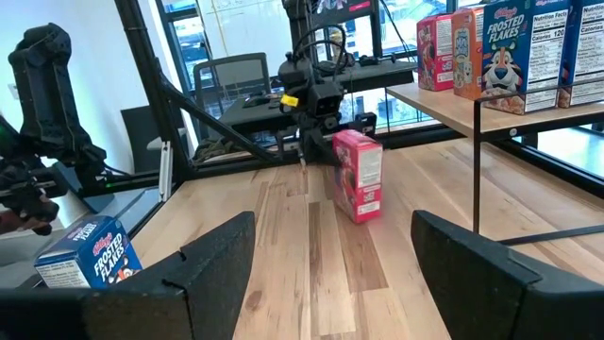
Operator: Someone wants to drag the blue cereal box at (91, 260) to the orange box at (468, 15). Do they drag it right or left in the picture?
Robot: right
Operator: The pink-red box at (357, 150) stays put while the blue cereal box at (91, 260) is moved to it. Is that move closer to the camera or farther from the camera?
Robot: farther
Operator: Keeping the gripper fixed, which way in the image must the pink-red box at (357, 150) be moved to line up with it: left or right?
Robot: left
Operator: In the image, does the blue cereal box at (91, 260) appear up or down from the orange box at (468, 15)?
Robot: down
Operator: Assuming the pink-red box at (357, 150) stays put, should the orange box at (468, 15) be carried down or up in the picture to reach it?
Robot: down
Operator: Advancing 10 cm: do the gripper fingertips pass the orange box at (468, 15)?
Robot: nope
